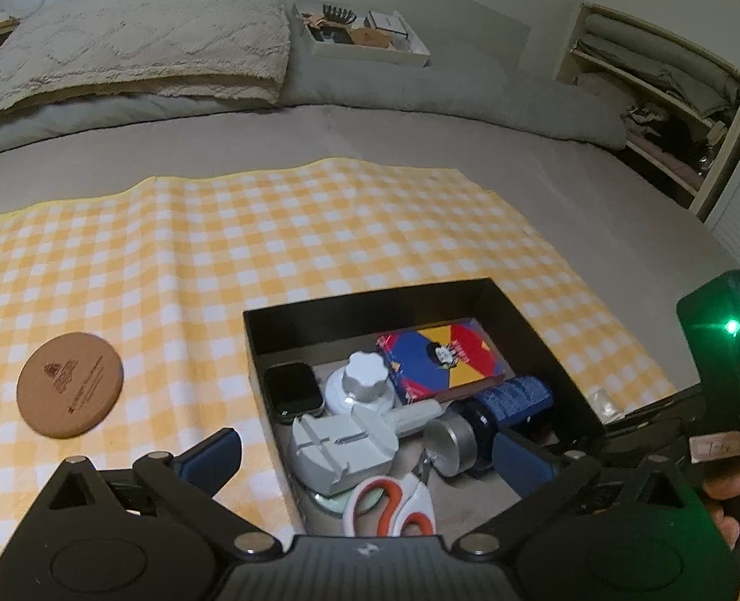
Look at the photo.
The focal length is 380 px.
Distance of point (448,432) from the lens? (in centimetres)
21.5 cm

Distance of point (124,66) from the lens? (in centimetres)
51.3 cm

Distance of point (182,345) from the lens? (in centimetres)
27.0 cm

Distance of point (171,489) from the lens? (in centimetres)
7.1 cm

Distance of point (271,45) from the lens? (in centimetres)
61.8 cm

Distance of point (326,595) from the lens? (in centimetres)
4.4 cm

